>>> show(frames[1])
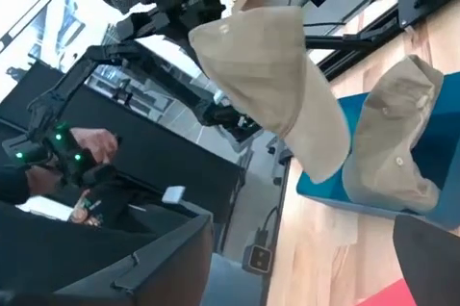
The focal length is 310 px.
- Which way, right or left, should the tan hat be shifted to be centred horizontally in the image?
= left
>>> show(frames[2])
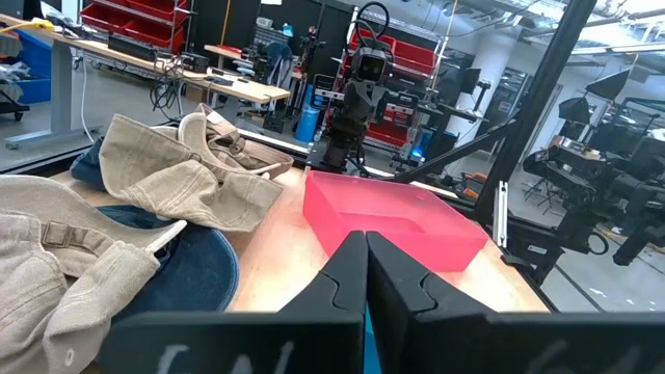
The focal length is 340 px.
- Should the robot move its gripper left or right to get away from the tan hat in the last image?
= right
